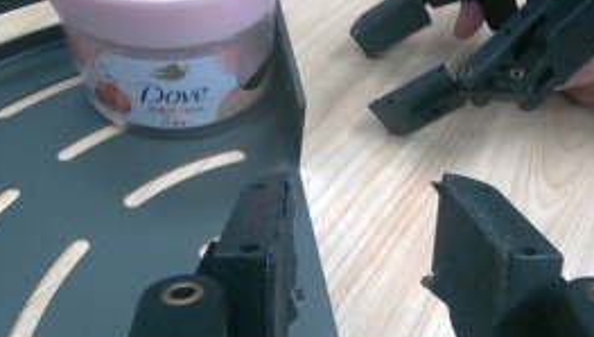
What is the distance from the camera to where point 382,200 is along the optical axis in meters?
0.219

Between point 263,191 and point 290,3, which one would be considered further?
point 290,3

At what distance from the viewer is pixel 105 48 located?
19.4 centimetres

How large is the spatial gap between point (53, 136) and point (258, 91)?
0.094 m

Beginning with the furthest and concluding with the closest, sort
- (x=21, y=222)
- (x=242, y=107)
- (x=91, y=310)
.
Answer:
(x=242, y=107) → (x=21, y=222) → (x=91, y=310)

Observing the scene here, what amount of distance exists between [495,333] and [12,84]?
24.7 cm

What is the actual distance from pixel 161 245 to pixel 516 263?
152 mm

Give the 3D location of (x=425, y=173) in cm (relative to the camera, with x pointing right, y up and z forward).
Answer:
(6.2, -0.2, 23.2)

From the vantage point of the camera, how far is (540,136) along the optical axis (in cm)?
25.4

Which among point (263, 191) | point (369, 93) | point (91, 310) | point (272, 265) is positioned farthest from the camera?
point (369, 93)

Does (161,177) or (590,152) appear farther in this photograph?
(590,152)

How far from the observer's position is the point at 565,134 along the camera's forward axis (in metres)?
0.257

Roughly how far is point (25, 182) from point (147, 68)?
0.236 feet

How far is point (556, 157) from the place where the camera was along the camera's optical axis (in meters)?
0.245

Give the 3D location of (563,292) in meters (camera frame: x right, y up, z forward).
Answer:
(0.040, -0.018, 0.070)

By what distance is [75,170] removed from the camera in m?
0.215

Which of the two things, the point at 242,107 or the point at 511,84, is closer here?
the point at 511,84

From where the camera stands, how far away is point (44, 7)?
0.935ft

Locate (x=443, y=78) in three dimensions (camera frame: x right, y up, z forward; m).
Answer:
(0.065, 0.040, 0.216)

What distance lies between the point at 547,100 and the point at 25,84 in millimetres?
274

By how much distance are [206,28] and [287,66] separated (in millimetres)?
42

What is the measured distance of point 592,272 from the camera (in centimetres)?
20.2

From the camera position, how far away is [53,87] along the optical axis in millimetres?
247
